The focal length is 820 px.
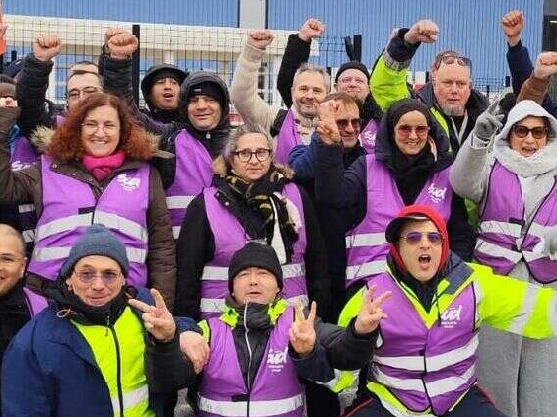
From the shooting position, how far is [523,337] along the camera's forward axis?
153 inches

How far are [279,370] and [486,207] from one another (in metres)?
1.31

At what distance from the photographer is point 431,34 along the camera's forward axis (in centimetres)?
504

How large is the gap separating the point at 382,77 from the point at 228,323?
2.57 metres

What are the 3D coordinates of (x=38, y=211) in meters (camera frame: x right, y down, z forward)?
(-1.13, 0.00, 4.23)

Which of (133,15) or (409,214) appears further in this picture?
(133,15)

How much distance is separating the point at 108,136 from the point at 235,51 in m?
13.3

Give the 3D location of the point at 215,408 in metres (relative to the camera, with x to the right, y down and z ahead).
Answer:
(-0.25, 0.85, 3.65)

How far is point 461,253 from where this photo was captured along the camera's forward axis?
4.12 metres

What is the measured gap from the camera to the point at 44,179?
411 centimetres

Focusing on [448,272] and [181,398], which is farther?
[181,398]

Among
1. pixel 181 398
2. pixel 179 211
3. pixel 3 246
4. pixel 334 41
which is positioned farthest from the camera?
pixel 334 41

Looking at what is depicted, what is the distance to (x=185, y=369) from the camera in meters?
3.49

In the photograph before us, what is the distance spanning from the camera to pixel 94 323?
340 cm

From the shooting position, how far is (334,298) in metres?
4.45

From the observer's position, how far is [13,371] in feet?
11.0

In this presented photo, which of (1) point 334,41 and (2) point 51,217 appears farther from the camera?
(1) point 334,41

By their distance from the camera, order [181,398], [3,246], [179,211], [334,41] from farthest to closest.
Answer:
[334,41] → [181,398] → [179,211] → [3,246]

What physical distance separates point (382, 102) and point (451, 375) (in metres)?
2.53

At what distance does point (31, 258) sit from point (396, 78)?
266 cm

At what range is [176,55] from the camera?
1686 centimetres

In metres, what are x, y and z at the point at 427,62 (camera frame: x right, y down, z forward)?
(4.05, -3.98, 21.87)

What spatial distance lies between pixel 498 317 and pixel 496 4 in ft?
85.2
